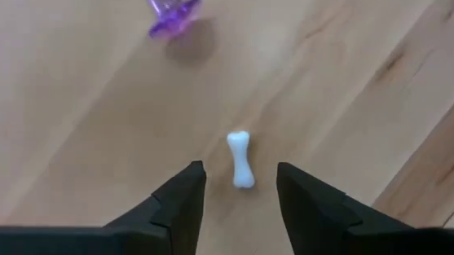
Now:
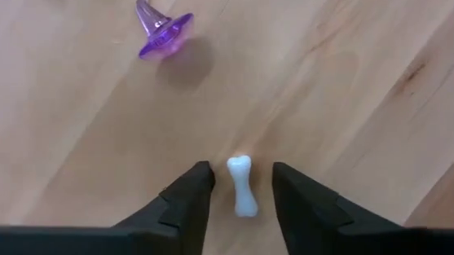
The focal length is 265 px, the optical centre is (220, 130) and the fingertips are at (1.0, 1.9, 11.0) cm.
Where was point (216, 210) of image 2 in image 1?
[216, 181]
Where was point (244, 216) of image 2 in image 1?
[242, 187]
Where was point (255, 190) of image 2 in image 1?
[250, 164]
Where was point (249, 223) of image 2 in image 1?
[246, 194]
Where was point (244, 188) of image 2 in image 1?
[242, 161]
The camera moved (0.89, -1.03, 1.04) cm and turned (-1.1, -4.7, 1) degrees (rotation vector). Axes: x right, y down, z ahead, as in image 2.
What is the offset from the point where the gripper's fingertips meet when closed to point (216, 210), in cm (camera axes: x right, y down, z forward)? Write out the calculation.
Same point in image 1: (216, 181)
Lens distortion: small
With the camera's turn undone = (216, 181) rotated by (1.1, 4.7, -1) degrees = (239, 176)
Disparity in y = 176 - 210 = -34 px
Pixels from centre = 176 - 130 = 46 px
Depth = (focal length * move down - pixels from centre * move ahead) / disparity = (265 * (-1.03) - 46 * 1.04) / (-34) = (-272.95 - 47.84) / (-34) = -320.79 / (-34) = 9.4 cm
Right of the camera = (x - centre x) * depth / focal length = (216 - 220) * 9.4 / 265 = -0.1 cm
Down from the camera = (y - centre y) * depth / focal length = (210 - 130) * 9.4 / 265 = 2.8 cm
From the fingertips = (right, down, depth) - fingertips = (-0.1, 2.8, 9.4) - (1.0, 1.9, 11.0) = (-1.1, 0.9, -1.6) cm
Between the fingers? yes
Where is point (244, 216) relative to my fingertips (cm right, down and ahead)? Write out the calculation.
Same point in image 1: (242, 187)
Lens distortion: small
With the camera's turn undone = (242, 187) rotated by (1.1, 4.7, -1) degrees = (265, 182)
Disparity in y = 182 - 216 = -34 px
Pixels from centre = 182 - 130 = 52 px
Depth = (focal length * move down - pixels from centre * move ahead) / disparity = (265 * (-1.03) - 52 * 1.04) / (-34) = (-272.95 - 54.08) / (-34) = -327.03 / (-34) = 9.6 cm
Right of the camera = (x - centre x) * depth / focal length = (244 - 220) * 9.6 / 265 = 0.9 cm
Down from the camera = (y - centre y) * depth / focal length = (216 - 130) * 9.6 / 265 = 3.1 cm
From the fingertips = (right, down, depth) - fingertips = (0.9, 3.1, 9.6) - (1.0, 1.9, 11.0) = (-0.1, 1.2, -1.4) cm
Between the fingers? yes
